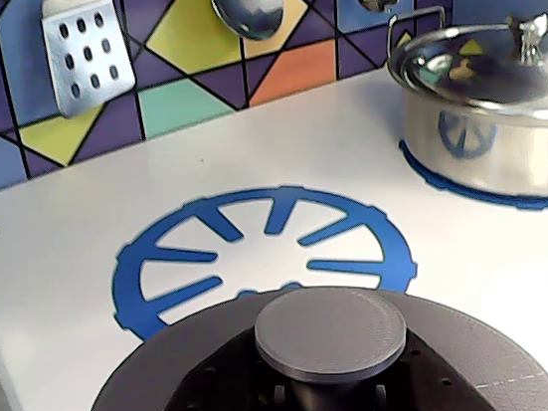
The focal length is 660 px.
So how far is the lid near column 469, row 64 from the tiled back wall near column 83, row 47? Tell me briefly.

Looks like 6.1 inches.

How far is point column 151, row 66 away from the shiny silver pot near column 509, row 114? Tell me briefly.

Just about 6.5 inches.

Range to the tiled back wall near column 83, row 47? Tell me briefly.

Looks like 10.5 inches.

